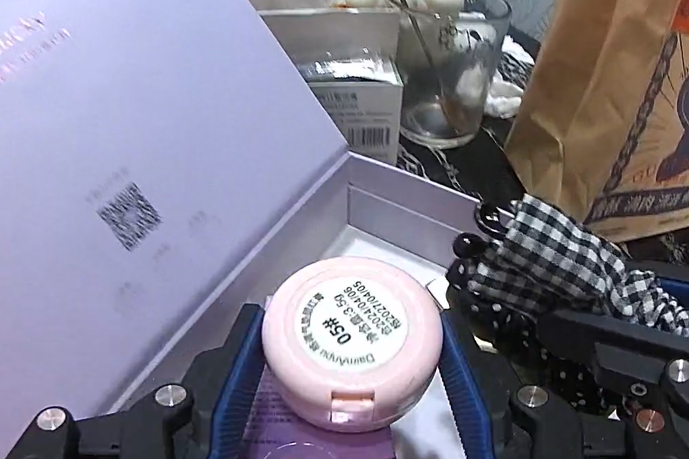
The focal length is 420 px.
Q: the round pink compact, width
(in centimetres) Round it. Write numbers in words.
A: five centimetres
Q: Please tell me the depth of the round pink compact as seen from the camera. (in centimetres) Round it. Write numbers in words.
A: ten centimetres
